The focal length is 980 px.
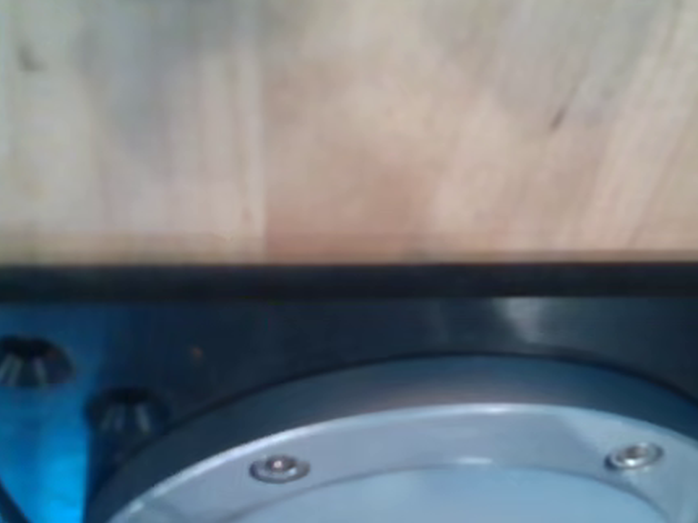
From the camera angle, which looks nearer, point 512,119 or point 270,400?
point 512,119

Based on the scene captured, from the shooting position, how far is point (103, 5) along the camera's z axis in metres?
0.098

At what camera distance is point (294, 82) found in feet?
0.348

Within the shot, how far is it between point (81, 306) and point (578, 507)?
76mm

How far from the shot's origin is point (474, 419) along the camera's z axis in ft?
0.452

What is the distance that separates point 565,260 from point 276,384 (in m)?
0.043

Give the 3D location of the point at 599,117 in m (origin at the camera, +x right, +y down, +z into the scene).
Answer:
(0.029, -0.016, 0.113)

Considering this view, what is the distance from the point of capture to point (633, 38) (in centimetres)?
10.5

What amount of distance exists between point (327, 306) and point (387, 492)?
0.103ft

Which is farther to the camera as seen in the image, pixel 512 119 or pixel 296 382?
pixel 296 382

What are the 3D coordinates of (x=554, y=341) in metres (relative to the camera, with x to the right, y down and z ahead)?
(0.029, 0.011, 0.137)

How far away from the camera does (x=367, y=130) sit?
112 millimetres

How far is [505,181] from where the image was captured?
120 mm

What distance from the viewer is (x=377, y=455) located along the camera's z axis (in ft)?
0.465

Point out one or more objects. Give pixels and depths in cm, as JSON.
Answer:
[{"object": "metal flange", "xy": [429, 434], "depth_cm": 13.9}]

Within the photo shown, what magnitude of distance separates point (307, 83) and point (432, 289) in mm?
35

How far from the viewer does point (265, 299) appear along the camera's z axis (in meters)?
0.126
